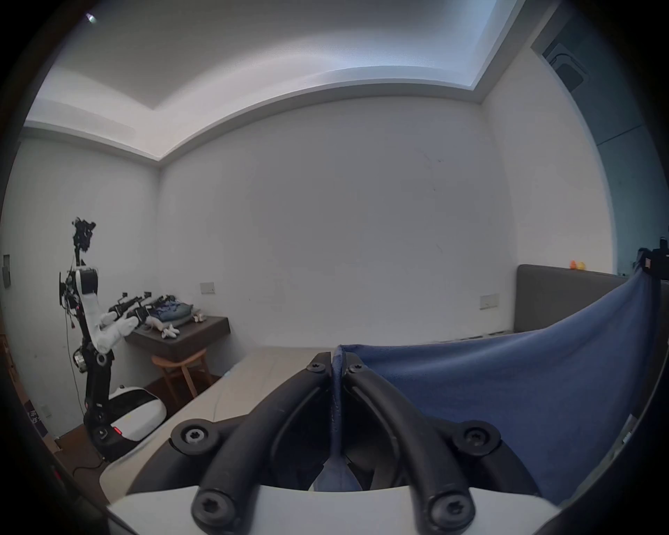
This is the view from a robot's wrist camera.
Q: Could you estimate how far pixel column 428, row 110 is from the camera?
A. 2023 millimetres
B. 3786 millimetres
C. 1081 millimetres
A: C
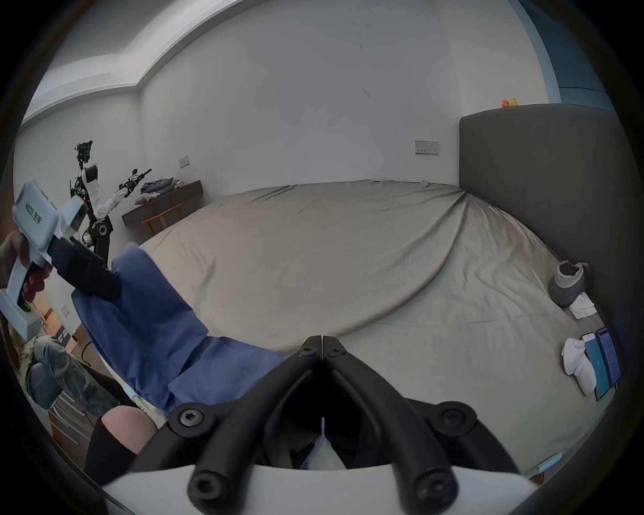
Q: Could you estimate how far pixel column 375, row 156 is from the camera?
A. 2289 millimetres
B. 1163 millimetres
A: B
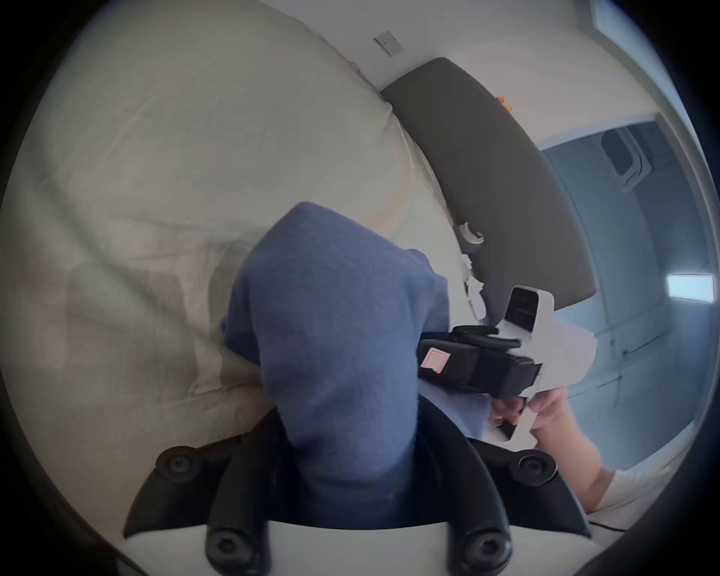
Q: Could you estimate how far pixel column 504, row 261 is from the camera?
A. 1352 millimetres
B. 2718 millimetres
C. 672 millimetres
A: C
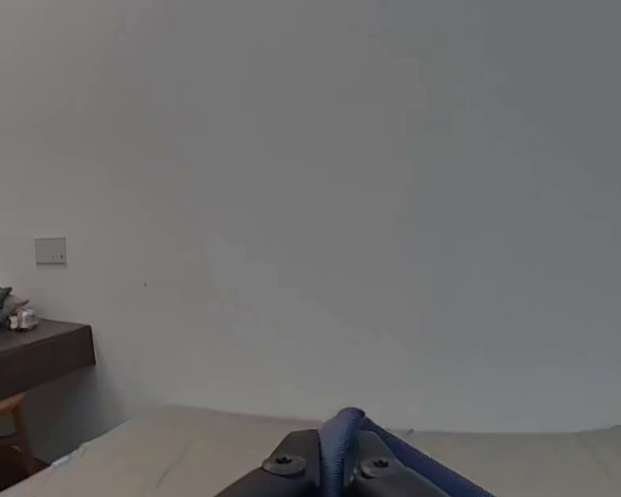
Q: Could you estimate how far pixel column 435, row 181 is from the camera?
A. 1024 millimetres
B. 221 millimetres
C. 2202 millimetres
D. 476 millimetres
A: A
